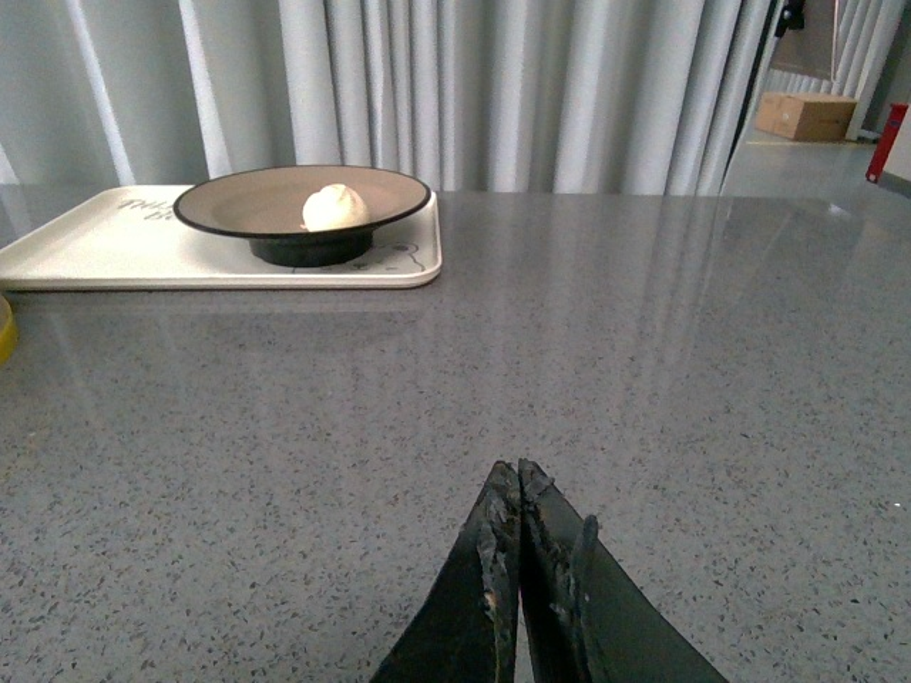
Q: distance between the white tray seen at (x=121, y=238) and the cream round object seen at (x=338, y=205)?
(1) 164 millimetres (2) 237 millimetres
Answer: 2
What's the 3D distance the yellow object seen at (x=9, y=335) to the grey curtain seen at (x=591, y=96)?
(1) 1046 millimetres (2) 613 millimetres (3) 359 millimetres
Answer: 2
